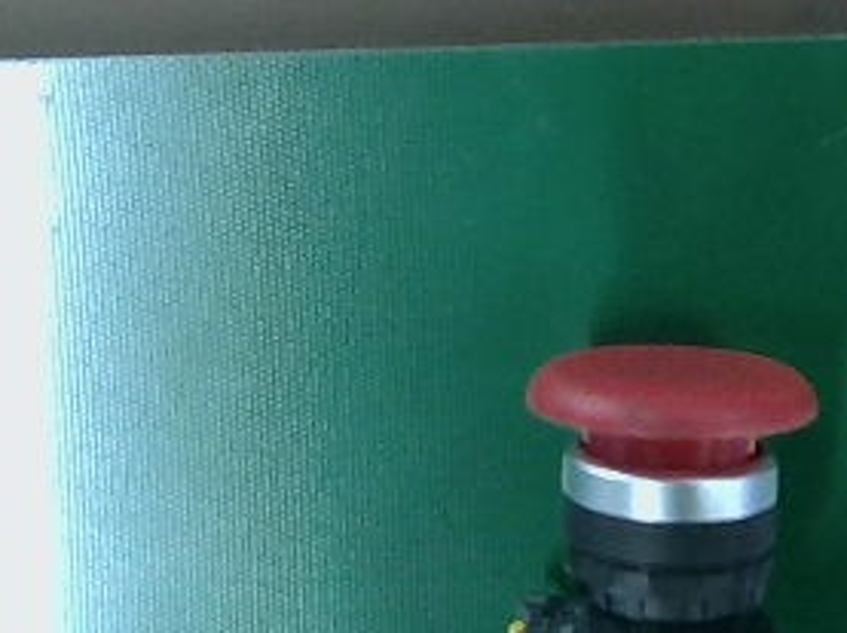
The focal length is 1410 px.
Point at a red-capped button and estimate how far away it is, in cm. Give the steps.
Location: (655, 411)
Edges: (533, 409), (814, 409)
Span in the image = 814 - 533 = 281 px
Physical span ≈ 4.1 cm
Distance = focal length × physical span / span in the image = 1410 × 4.1 / 281 = 20.6 cm
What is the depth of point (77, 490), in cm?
21.7
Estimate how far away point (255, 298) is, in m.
0.21
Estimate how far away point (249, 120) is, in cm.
21.2
